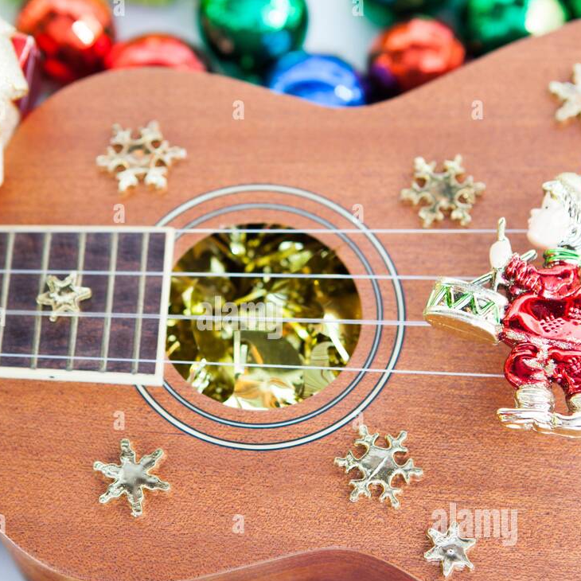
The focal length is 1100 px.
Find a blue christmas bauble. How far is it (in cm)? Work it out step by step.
Position in the image: (317, 79)
Opposite edges: (271, 69), (364, 91)
Apparent span = sqrt((364 - 271)^2 + (91 - 69)^2) = 96 px
Real span ≈ 3.3 cm
Depth = focal length * real span / apparent span = 1100 * 3.3 / 96 = 37.8 cm
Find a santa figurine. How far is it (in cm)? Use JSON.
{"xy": [571, 302], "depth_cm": 30.6}
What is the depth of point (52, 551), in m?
0.33
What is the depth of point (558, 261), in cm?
30.2
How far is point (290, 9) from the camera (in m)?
0.38
